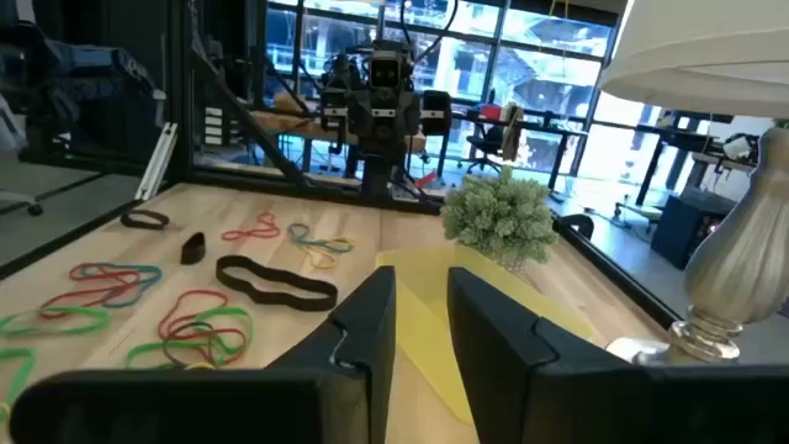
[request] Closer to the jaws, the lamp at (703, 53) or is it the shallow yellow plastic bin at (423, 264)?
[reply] lamp
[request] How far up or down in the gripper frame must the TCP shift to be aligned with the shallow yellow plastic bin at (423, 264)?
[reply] down: 5.9 inches
